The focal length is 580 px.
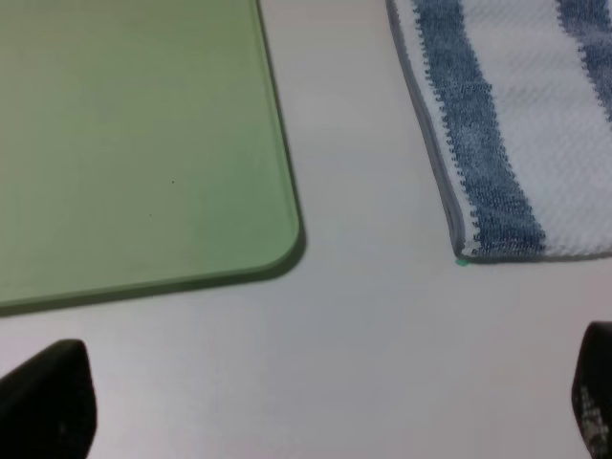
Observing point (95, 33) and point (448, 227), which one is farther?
point (95, 33)

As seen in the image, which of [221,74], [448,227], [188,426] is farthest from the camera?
[221,74]

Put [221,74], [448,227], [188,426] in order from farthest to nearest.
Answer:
[221,74] > [448,227] > [188,426]

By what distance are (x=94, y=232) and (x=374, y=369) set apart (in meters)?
0.209

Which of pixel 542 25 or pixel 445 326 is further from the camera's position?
pixel 542 25

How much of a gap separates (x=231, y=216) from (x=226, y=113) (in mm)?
100

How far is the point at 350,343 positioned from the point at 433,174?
153 mm

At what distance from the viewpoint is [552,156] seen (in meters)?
0.444

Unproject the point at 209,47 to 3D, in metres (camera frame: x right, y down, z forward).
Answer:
(-0.082, -0.157, 0.507)

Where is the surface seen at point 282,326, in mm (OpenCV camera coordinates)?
(-14, 63, 370)

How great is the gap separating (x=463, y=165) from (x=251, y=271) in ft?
0.577

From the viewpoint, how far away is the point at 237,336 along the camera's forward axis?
0.366m

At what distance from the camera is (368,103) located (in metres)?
0.481

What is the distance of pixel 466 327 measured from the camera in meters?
0.375

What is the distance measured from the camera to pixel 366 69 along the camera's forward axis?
1.649ft

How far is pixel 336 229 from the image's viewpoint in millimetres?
412

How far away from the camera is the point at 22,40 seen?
0.503m

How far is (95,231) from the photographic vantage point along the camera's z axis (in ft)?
1.317

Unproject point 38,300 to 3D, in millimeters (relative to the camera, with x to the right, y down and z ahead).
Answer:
(-167, 46, 369)

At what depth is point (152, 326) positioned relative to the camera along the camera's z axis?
14.47 inches

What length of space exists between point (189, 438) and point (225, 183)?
18.0cm

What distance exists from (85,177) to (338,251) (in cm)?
19.2

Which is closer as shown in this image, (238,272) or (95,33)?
(238,272)
